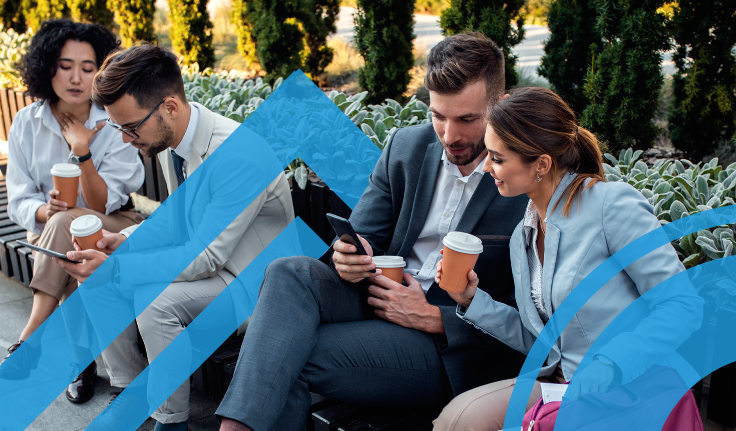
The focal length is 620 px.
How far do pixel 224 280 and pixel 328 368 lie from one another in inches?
35.6

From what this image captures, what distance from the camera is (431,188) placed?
2604mm

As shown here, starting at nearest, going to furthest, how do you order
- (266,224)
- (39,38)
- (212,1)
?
(266,224) → (39,38) → (212,1)

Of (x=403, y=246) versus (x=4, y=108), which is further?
(x=4, y=108)

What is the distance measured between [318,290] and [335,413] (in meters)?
0.45

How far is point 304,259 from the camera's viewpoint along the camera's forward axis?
2.41 m

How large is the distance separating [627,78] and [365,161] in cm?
166

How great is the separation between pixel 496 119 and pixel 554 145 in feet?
0.65

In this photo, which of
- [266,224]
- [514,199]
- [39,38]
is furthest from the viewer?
[39,38]

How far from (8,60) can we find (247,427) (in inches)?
284

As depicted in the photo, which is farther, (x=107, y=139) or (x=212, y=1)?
(x=212, y=1)

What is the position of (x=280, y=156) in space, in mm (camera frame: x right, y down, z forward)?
(-539, -364, 3830)

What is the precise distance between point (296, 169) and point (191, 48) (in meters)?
5.56

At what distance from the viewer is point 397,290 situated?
238cm

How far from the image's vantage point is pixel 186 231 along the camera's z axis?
10.5 feet

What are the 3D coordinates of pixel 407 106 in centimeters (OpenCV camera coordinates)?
(26, -73, 419)

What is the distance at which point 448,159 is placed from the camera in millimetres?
2531

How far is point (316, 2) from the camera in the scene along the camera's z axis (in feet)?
24.8

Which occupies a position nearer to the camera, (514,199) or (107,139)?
(514,199)

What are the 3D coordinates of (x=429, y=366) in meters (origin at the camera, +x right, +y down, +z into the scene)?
(0.23, 0.56, 2.30)

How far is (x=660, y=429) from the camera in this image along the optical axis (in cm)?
159

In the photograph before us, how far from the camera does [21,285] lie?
15.5ft

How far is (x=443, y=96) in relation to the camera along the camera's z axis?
7.89 ft
